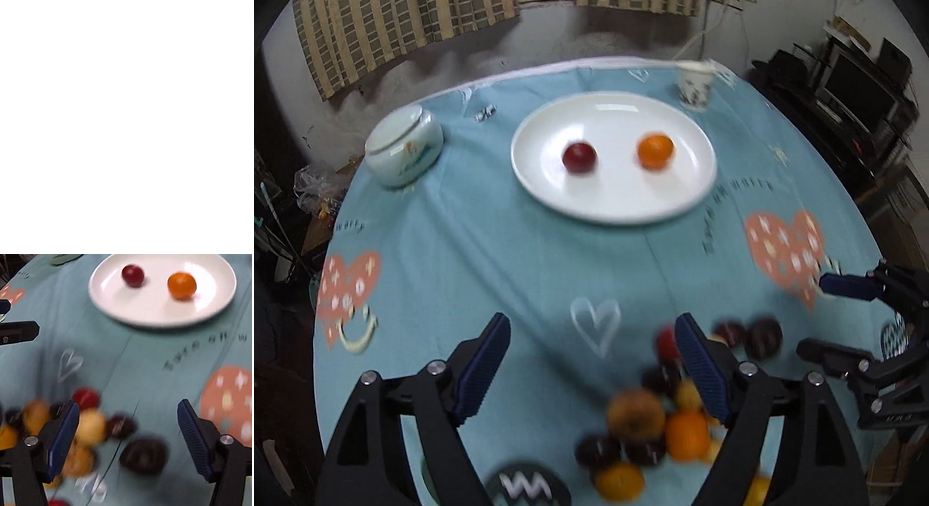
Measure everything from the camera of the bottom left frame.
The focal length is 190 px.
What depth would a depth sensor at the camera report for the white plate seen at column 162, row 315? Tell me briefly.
About 27.2 centimeters from the camera.
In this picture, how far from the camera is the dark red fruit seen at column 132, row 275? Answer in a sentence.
Its depth is about 29.4 centimeters.
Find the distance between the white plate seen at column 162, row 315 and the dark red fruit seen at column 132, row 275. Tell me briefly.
Best guess: 8.8 centimeters.
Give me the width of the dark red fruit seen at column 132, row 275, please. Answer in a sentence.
It's about 4.1 centimeters across.
